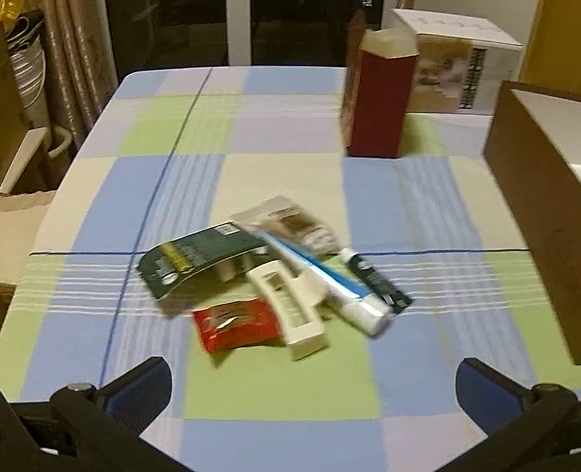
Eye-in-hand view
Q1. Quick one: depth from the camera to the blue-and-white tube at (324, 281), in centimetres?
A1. 36.0 centimetres

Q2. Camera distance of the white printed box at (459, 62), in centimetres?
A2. 57.9 centimetres

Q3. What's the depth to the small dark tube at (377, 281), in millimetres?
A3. 392 millimetres

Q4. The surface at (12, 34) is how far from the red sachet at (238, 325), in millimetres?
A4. 1387 millimetres

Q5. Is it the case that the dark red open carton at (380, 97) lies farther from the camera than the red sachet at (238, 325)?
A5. yes

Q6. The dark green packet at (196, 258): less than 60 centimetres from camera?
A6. yes

